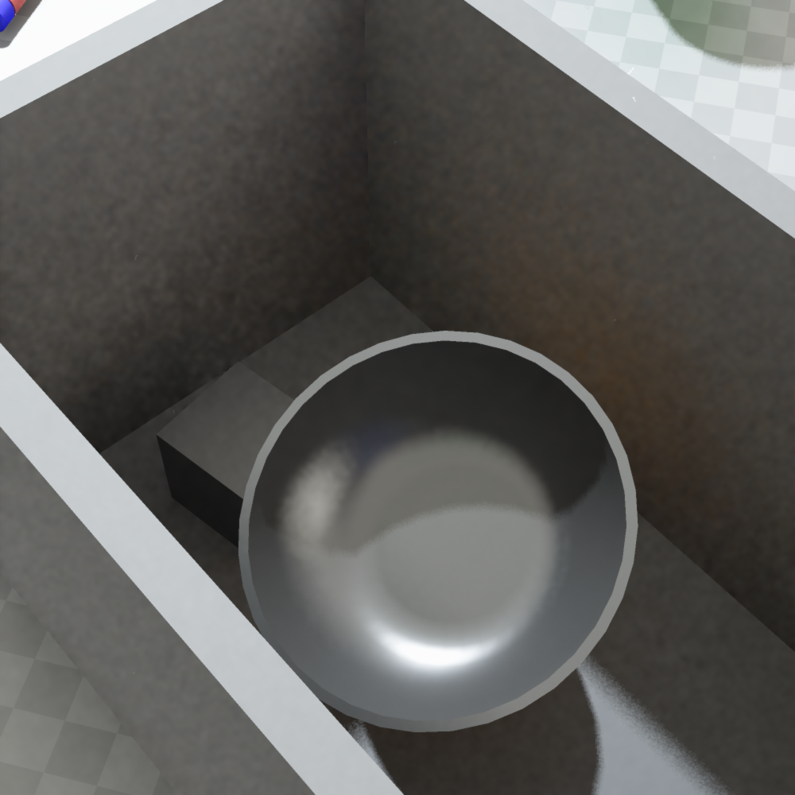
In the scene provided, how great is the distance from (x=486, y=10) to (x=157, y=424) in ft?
0.679

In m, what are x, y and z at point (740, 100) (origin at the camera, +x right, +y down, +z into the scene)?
(0.156, -0.135, 0.644)

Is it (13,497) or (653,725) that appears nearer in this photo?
(13,497)

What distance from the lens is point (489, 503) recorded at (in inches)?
16.40

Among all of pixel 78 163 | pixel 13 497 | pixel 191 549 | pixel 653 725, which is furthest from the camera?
pixel 191 549

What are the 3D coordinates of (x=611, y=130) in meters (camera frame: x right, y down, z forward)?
(0.061, -0.076, 0.402)

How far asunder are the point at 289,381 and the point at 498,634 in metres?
0.177

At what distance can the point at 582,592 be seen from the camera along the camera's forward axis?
15.42 inches

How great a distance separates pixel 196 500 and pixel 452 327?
0.398ft

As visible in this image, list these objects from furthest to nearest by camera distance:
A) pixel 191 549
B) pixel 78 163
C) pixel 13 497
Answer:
pixel 191 549
pixel 78 163
pixel 13 497

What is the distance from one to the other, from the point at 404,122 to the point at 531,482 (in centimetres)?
14.6

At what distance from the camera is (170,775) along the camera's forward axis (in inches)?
17.44

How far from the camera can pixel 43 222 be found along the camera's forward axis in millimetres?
431

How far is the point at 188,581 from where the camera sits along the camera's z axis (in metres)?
0.308

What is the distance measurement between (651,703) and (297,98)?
9.21 inches

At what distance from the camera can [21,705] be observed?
18.61 inches

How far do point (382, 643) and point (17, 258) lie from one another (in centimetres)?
16.1

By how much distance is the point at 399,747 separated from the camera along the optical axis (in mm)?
461

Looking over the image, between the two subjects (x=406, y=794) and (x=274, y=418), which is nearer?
(x=406, y=794)

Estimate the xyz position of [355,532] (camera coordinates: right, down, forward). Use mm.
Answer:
(-13, 40, 425)

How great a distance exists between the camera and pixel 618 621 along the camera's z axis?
0.487 metres

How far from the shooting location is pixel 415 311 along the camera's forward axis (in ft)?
1.853

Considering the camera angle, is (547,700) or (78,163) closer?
(78,163)
